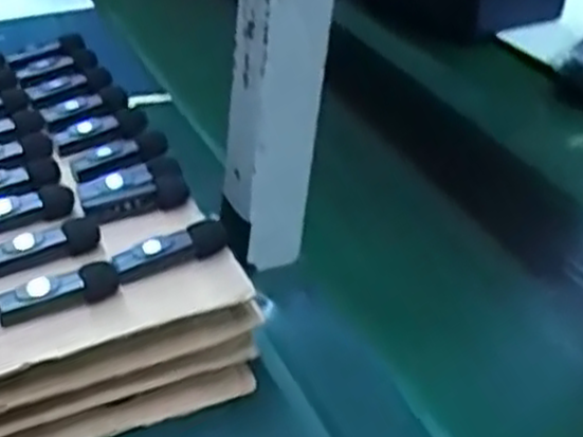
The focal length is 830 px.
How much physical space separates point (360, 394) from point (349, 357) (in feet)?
0.093

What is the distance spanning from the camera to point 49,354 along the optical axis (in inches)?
15.44

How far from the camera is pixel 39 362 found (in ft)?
1.281

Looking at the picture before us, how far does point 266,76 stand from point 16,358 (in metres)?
0.201

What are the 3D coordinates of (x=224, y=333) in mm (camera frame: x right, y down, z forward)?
(-36, 61, 442)

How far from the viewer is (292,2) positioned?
436mm

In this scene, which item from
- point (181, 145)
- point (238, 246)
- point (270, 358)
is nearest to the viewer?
point (270, 358)

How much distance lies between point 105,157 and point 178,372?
0.150 m

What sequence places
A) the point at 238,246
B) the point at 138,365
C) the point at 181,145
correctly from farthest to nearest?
the point at 181,145
the point at 238,246
the point at 138,365

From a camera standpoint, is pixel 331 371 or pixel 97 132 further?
pixel 97 132

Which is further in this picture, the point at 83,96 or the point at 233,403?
the point at 83,96

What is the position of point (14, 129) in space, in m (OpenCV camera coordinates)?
(-0.185, -0.059, 0.533)

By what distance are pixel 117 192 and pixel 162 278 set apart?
0.240 feet

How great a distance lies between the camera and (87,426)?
43.6 centimetres

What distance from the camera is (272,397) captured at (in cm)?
46.1

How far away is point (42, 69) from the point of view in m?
0.614

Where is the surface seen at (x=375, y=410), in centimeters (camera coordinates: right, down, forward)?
(4.5, 10.7, 47.7)

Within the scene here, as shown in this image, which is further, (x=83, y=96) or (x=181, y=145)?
(x=181, y=145)

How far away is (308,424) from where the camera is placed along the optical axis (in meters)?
0.451

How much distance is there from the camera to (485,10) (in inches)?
34.93

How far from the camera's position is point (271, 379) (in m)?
0.465

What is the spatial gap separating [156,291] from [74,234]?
0.063 meters

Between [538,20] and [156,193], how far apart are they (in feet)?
1.956
